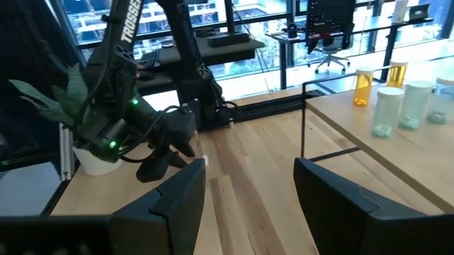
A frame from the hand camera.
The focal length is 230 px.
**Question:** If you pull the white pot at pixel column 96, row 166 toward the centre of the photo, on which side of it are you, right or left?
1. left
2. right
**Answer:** 2

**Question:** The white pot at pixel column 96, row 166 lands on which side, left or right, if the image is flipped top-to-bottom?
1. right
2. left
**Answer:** 2

